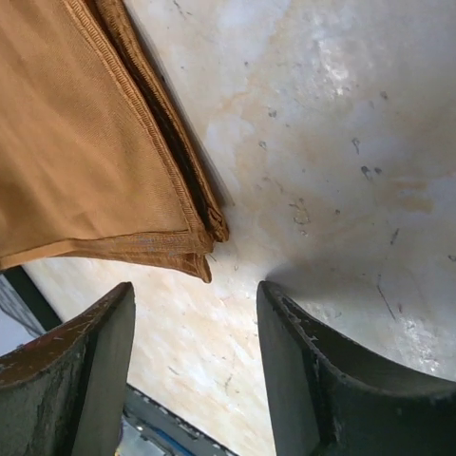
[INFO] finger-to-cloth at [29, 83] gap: 11.3 centimetres
